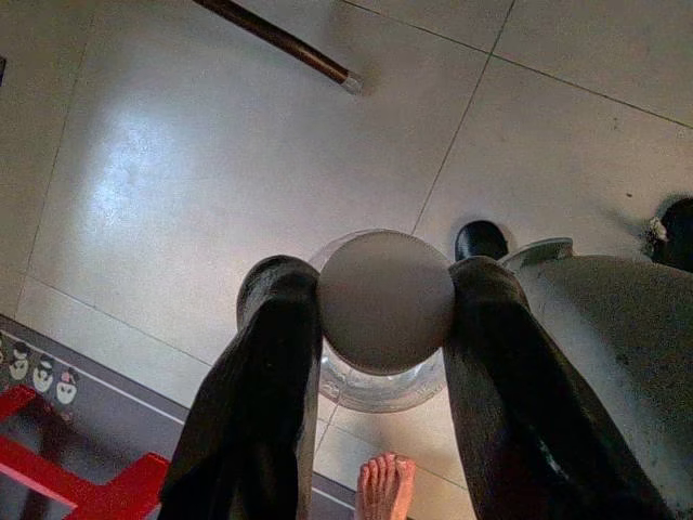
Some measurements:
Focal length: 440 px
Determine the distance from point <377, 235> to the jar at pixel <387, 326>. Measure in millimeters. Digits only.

21

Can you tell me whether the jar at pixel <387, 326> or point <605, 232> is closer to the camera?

jar at pixel <387, 326>

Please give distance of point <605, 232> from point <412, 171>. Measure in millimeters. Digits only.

276

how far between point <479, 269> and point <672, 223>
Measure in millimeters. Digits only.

619

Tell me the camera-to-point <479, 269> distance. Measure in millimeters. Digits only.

93

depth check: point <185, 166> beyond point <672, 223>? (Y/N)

Y

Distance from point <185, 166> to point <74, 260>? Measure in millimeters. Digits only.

281

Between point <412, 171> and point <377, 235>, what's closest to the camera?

point <377, 235>

